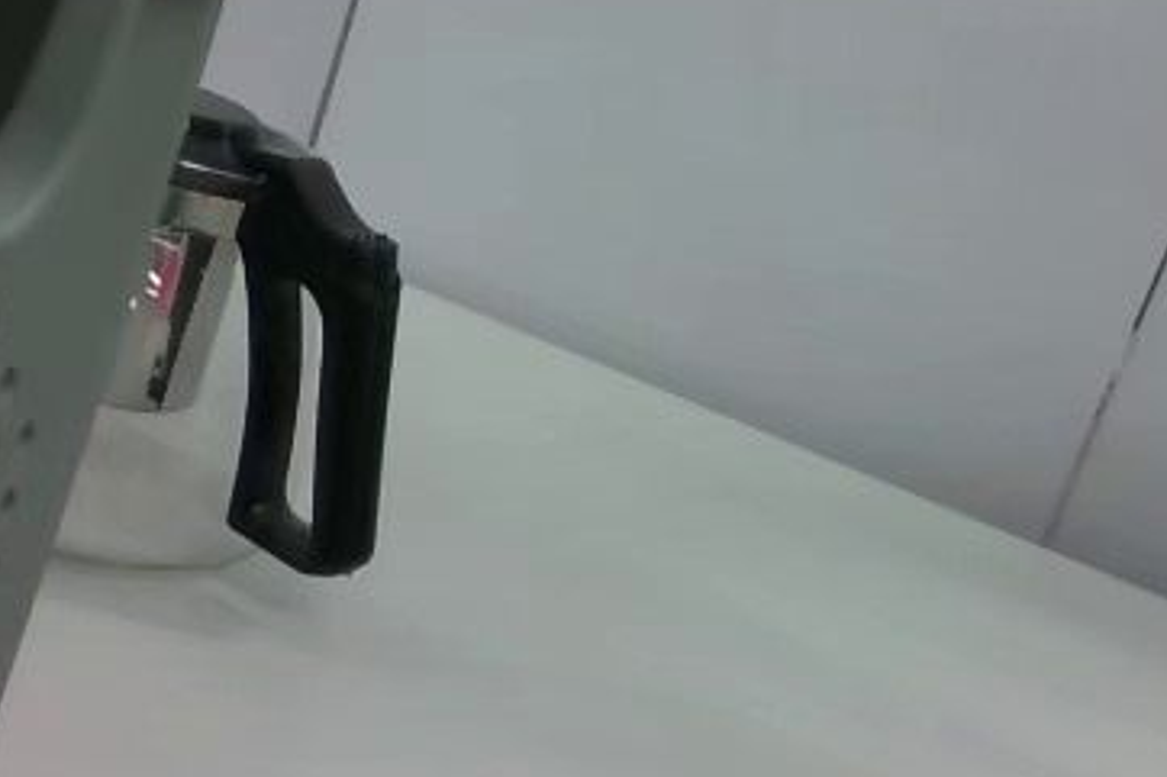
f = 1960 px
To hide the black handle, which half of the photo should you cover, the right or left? left
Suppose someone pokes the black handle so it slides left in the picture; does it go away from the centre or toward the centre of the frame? away from the centre
